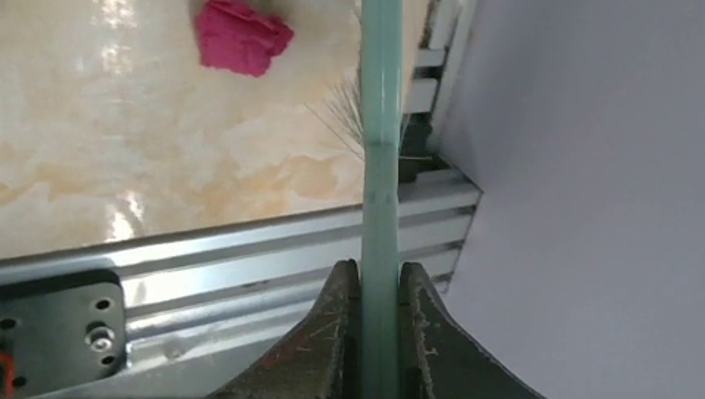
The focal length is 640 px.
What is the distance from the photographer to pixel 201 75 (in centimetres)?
28.0

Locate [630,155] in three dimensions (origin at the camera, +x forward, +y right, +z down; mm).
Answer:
(293, 132, -21)

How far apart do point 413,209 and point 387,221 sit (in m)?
0.256

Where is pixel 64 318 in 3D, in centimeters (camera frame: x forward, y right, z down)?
(31.9, -13.8, 5.7)

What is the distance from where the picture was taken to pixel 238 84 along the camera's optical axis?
0.290m

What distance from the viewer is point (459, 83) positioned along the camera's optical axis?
1.277 ft

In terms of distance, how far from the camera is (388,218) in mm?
138

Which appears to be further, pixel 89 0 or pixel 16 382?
pixel 16 382

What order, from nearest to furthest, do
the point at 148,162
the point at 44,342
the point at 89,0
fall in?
the point at 89,0 < the point at 148,162 < the point at 44,342

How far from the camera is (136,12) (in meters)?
0.252

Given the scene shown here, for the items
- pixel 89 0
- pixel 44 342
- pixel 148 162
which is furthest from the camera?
pixel 44 342

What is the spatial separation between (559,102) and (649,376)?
0.145 meters

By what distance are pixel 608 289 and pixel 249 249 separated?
19.1 cm

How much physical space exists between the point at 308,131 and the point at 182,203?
71 mm

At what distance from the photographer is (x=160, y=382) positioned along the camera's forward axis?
0.380 m

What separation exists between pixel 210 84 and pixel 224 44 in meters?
0.029

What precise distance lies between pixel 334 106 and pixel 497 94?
0.107 meters

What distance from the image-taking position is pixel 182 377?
0.388 metres

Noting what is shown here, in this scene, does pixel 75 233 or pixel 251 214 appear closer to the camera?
pixel 75 233

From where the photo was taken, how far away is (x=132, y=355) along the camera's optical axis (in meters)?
0.357

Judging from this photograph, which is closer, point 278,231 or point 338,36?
point 338,36

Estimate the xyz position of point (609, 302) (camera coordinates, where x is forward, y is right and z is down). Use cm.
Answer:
(32.0, 13.3, 5.3)

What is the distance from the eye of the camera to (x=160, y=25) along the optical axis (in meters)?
0.259
